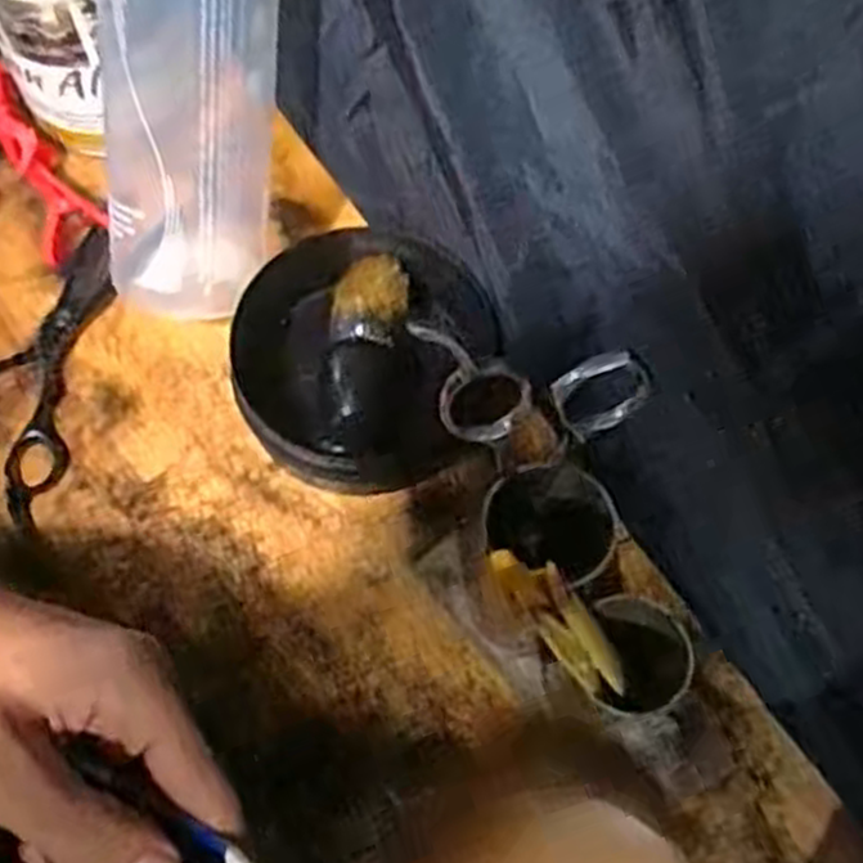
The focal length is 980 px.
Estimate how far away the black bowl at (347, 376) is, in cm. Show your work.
Endpoints: (227, 352), (502, 352)
Actual span ≈ 10.9 cm
Span in the image = 502 - 227 = 275 px
Depth = focal length × actual span / span in the image = 980 × 10.9 / 275 = 38.8 cm
